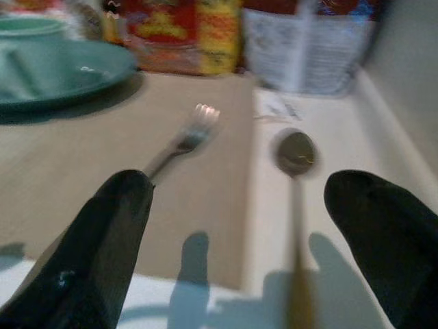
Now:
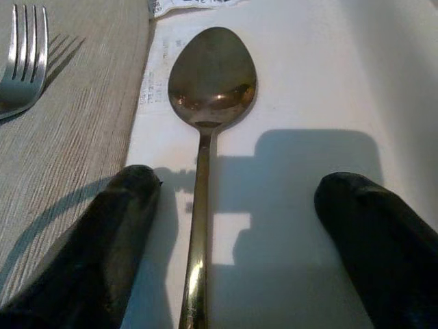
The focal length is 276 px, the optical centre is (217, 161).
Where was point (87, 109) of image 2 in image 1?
[230, 158]
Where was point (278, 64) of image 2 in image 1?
[328, 155]
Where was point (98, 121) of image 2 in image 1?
[237, 164]
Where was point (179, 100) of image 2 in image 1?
[279, 161]
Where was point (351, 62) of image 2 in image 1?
[367, 159]
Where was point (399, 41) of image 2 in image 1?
[390, 151]
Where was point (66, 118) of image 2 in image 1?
[220, 160]
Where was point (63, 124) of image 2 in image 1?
[219, 162]
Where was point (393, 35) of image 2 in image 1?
[388, 149]
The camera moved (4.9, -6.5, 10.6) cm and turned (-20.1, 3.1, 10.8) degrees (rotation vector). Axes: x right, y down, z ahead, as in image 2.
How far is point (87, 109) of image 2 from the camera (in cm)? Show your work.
Same point in image 1: (230, 158)
Lens distortion: small
With the camera's turn undone = (230, 158) rotated by (20.1, -3.1, -10.8) degrees = (205, 56)
Disparity in x = 205 - 87 = 118 px
Pixels from centre = 205 - 217 = -12 px
Depth = (focal length × move right - pixels from centre × move ahead) / disparity = (276 × 4.9 - (-12) × 10.6) / 118 = (1352.4 - (-127.2)) / 118 = 1479.6 / 118 = 12.5 cm
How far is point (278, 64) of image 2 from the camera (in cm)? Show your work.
Same point in image 1: (328, 155)
Lens distortion: small
With the camera's turn undone = (328, 155) rotated by (20.1, -3.1, -10.8) degrees = (307, 33)
Disparity in y = 33 - 64 = -31 px
Pixels from centre = 33 - 161 = -128 px
Depth = (focal length × move down - pixels from centre × move ahead) / disparity = (276 × (-6.5) - (-128) × 10.6) / (-31) = (-1794 - (-1356.8)) / (-31) = -437.2 / (-31) = 14.1 cm
